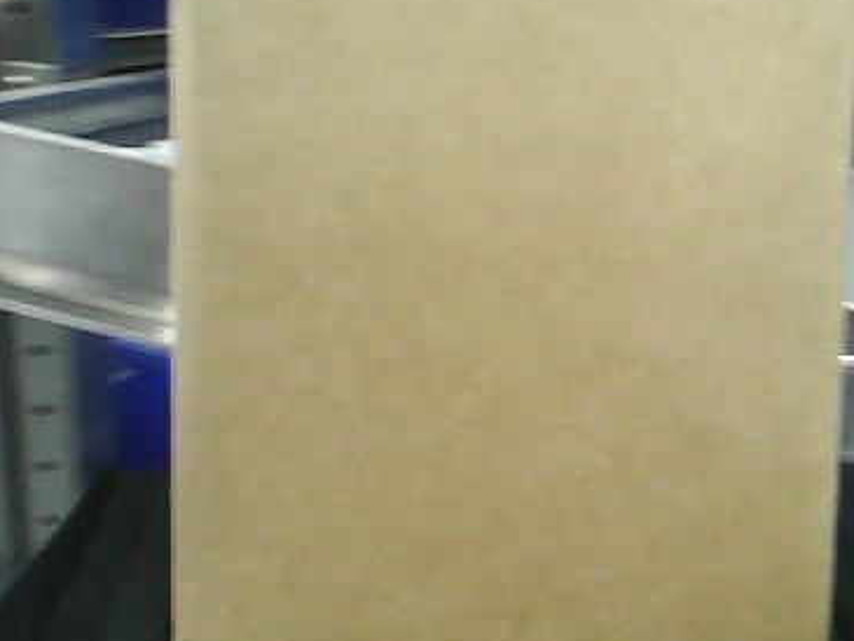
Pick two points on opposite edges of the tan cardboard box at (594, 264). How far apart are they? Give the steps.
True span ≈ 5.0 cm
Endpoints: (174, 264), (843, 264)
Span in the image = 843 - 174 = 669 px
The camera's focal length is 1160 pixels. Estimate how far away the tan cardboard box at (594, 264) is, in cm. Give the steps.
Depth = focal length * true span / span in the image = 1160 * 5.0 / 669 = 8.7 cm
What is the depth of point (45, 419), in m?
0.89
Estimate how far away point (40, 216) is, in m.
0.65
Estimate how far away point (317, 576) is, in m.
0.09
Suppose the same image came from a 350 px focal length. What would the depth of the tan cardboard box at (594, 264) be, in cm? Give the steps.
Depth = focal length * true span / span in the image = 350 * 5.0 / 669 = 2.6 cm
